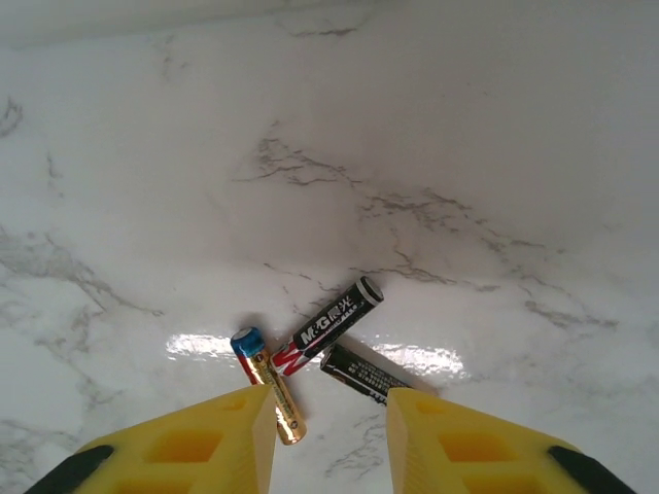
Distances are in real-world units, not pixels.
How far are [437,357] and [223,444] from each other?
8.8cm

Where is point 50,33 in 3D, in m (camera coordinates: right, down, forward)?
(-0.083, -0.065, 0.120)

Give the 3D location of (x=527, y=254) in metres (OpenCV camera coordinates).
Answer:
(0.061, 0.001, 0.124)

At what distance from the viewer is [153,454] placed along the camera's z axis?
64mm

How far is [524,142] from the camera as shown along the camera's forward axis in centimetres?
11.6

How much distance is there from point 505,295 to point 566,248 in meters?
0.02

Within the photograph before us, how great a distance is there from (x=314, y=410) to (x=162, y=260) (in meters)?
0.07

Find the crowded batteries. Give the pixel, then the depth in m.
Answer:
(327, 330), 0.126 m

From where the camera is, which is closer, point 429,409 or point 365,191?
point 429,409

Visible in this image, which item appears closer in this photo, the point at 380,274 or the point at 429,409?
the point at 429,409

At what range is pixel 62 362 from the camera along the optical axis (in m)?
0.15

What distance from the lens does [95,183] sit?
13.1cm

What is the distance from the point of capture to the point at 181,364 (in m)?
0.14

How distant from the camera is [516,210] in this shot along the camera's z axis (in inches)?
4.76

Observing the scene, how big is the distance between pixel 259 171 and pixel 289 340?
0.180 feet

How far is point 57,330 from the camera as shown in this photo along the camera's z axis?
0.478 feet

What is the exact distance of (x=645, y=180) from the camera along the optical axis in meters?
0.12
